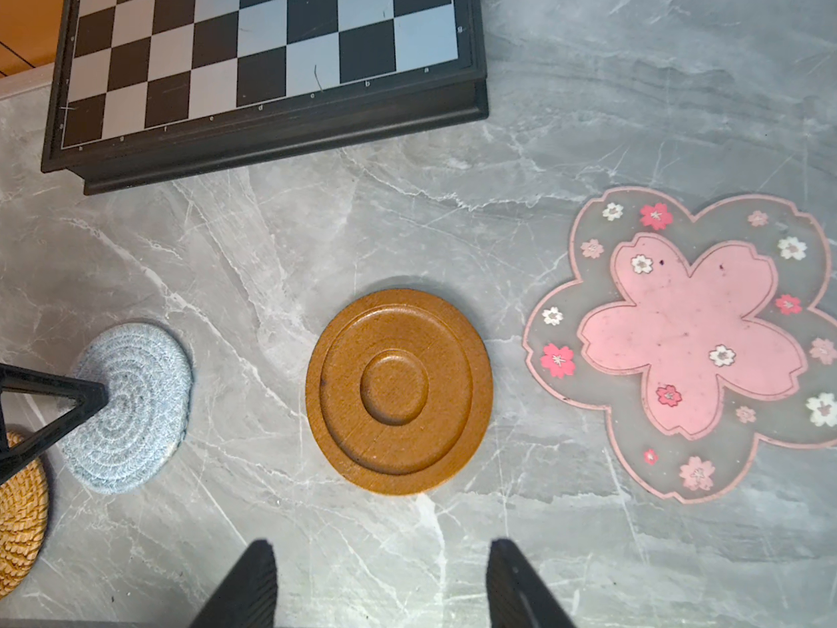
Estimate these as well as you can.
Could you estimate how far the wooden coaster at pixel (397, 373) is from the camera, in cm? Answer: 26.3 centimeters
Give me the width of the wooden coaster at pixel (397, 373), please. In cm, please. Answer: 10.7 centimeters
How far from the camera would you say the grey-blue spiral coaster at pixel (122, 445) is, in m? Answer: 0.301 meters
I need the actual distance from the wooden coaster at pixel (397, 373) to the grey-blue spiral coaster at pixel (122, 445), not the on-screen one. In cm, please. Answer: 19.3 centimeters
